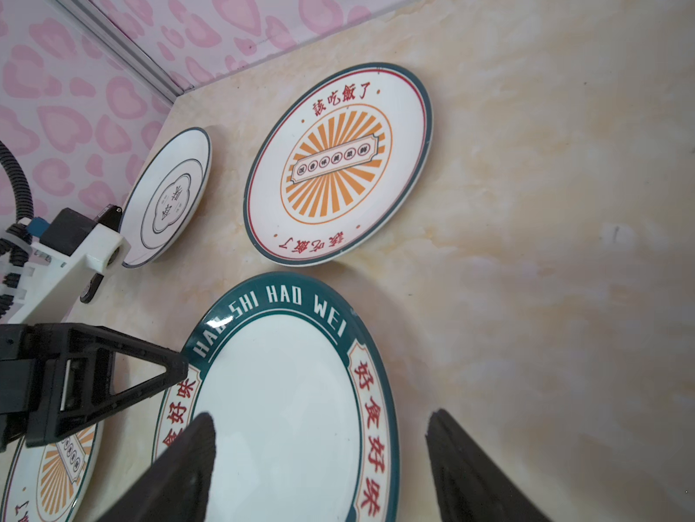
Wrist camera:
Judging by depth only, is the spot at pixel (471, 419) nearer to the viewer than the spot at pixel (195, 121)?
yep
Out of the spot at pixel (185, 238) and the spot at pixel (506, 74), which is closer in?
the spot at pixel (506, 74)
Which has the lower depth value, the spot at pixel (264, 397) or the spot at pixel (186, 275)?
the spot at pixel (264, 397)
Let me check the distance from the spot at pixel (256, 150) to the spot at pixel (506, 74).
0.248 metres
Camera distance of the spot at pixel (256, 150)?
0.335 metres
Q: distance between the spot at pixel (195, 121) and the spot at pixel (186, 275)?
0.280 metres
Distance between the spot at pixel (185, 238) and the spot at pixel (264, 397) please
0.229 metres
